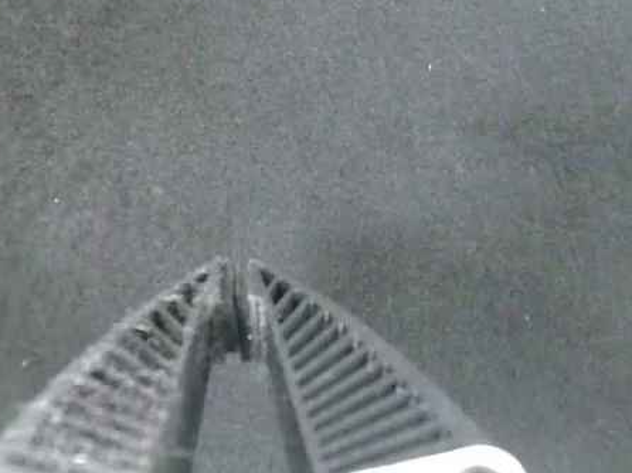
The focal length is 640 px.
estimated 3D distance, the surface at (370, 155) to the surface at (553, 114) (cm) = 6.0
the surface at (370, 308) distance from viewpoint (cm) = 17.8
farther one between the surface at (118, 157) and the surface at (571, 40) = surface at (571, 40)
